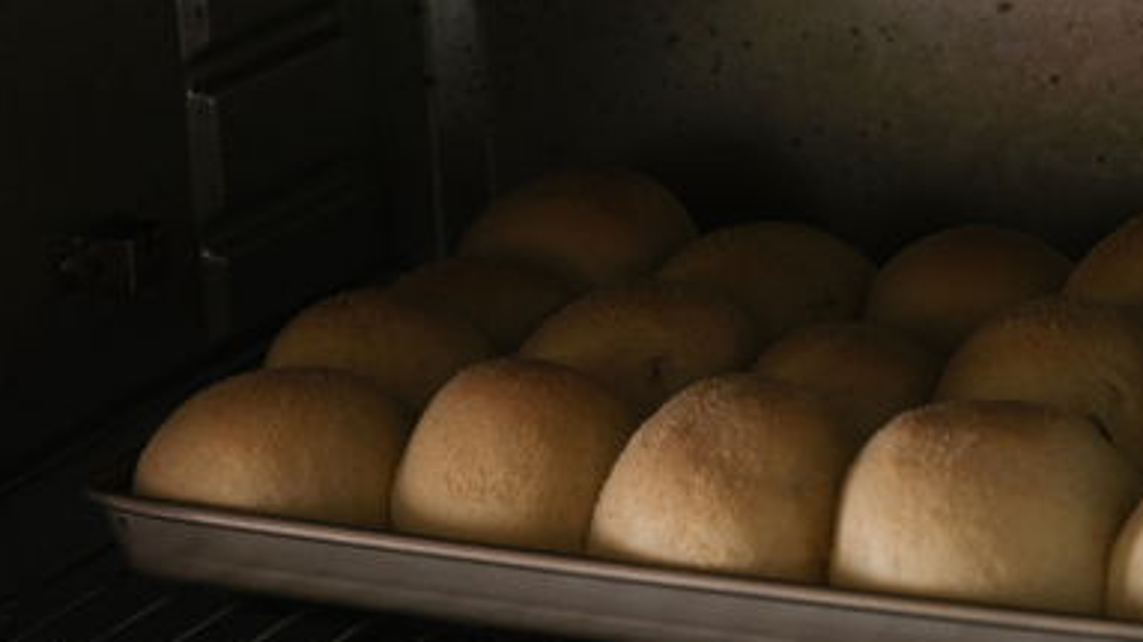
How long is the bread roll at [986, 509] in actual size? about 7.9 cm
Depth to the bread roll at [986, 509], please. about 80.1 cm
